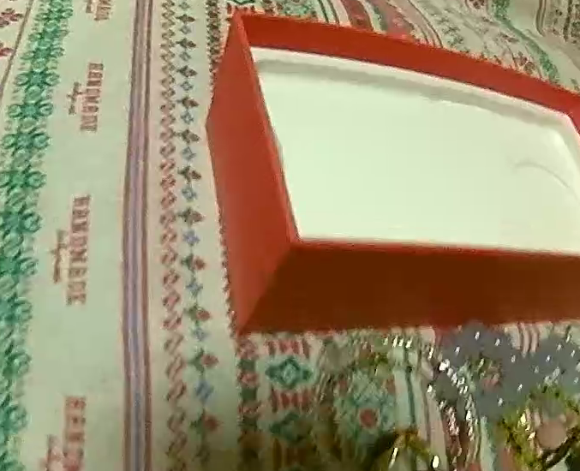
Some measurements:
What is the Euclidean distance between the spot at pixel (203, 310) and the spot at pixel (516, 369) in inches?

4.9

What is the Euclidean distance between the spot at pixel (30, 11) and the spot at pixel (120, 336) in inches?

6.7

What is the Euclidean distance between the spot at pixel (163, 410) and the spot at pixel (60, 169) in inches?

3.6

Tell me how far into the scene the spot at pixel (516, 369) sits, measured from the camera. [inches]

7.5

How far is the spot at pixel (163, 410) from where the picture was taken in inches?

5.7

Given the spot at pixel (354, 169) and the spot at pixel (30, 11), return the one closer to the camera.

spot at pixel (354, 169)

